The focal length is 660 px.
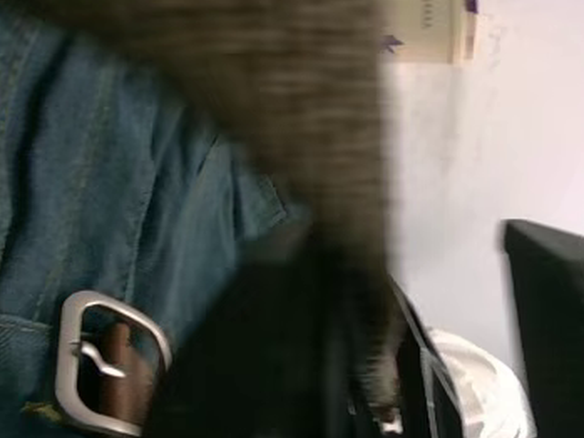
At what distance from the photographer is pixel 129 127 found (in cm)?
23.6

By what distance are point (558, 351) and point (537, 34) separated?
2.572 ft

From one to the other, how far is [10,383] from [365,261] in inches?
4.48

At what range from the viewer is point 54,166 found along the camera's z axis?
0.640 ft

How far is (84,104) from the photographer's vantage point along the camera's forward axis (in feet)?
0.691

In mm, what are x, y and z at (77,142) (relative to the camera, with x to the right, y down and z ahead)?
(-63, -23, 206)

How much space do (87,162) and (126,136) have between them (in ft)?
0.090

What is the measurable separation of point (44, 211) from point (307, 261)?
126mm

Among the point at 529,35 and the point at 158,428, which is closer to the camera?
the point at 158,428

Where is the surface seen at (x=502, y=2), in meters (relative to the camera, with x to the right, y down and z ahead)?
(0.242, -0.251, 0.751)

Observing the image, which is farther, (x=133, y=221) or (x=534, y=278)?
(x=133, y=221)

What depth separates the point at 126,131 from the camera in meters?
0.235

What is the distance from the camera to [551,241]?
84 millimetres

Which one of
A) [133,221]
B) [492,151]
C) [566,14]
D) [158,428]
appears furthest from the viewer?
[492,151]

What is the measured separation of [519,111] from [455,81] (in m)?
0.099

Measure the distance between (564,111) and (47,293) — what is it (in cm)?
81.7

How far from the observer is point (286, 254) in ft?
0.260

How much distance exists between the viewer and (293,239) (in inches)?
3.23

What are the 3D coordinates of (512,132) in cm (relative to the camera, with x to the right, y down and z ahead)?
(31.1, -12.3, 91.9)

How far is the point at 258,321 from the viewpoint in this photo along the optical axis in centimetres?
7.1

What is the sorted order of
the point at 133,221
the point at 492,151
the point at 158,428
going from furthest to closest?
the point at 492,151
the point at 133,221
the point at 158,428

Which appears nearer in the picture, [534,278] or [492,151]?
[534,278]

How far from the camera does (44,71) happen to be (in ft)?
0.638
